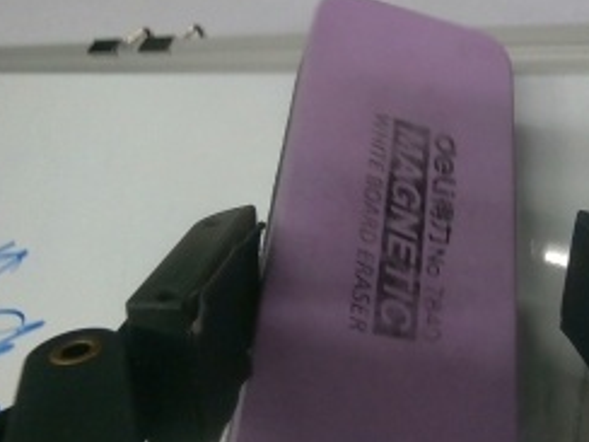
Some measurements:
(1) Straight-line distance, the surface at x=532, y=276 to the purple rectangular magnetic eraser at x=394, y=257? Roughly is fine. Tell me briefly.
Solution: ~6 centimetres
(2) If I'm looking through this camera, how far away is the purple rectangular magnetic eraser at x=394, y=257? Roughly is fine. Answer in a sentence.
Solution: I'd say 9 centimetres.
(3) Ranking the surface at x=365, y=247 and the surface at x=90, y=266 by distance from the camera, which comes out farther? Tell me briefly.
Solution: Farther: the surface at x=90, y=266
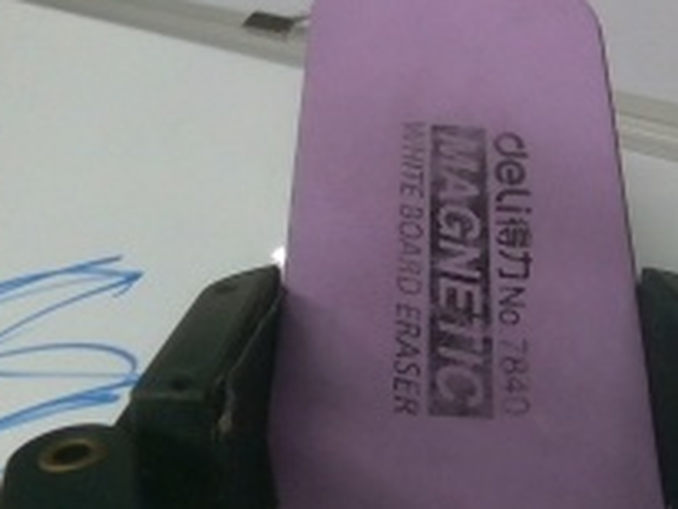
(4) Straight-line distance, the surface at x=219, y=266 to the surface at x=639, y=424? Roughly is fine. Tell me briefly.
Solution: ~14 centimetres
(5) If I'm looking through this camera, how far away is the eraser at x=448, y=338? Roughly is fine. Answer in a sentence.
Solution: I'd say 9 centimetres.
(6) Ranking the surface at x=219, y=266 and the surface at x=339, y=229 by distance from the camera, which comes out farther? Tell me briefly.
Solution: Farther: the surface at x=219, y=266
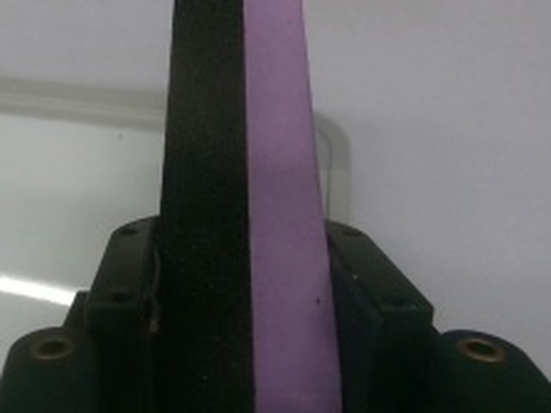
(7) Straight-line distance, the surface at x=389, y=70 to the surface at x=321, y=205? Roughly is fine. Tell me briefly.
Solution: ~15 centimetres
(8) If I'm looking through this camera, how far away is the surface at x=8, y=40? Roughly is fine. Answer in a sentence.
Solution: I'd say 22 centimetres.
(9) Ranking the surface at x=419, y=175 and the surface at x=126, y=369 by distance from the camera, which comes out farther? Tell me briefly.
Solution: Farther: the surface at x=419, y=175
